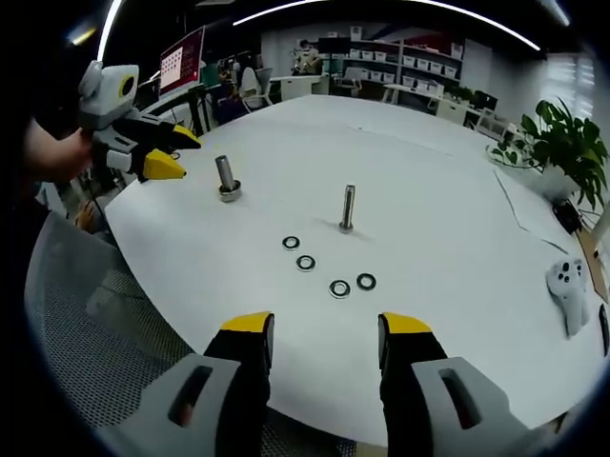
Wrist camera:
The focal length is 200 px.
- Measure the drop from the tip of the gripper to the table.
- About 4.2 cm.
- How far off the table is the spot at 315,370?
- About 0.0 cm.
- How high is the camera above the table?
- About 17.2 cm.
